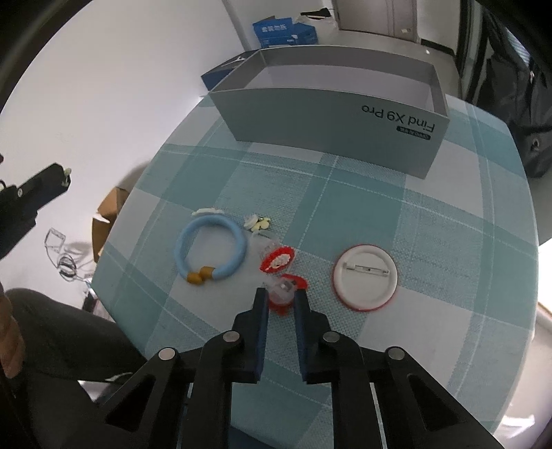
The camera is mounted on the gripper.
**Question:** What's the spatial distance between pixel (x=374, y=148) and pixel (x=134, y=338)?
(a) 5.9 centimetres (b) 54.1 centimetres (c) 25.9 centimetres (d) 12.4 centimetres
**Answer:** (c)

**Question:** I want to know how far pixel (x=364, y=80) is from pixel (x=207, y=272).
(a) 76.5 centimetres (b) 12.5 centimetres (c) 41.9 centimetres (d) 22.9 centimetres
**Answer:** (d)

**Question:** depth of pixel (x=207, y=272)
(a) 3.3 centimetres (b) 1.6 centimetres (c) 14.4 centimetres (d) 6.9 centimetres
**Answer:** (c)

